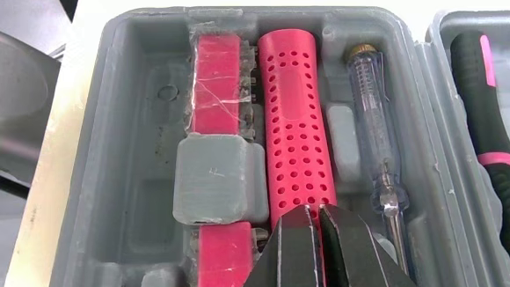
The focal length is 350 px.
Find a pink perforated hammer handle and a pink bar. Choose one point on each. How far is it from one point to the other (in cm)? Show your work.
Pink perforated hammer handle: pixel (297, 117), depth ~ 11.7 cm
Pink bar: pixel (218, 74), depth ~ 12.1 cm
Offset across the image ~ 3.2 cm
Depth offset = 12.1 - 11.7 = 0.4 cm
Straight-line distance = sqrt(offset across the image**2 + depth offset**2) = sqrt(3.2**2 + 0.4**2) = 3.2 cm
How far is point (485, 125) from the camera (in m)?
0.117
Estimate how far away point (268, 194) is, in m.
0.112
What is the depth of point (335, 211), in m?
0.091
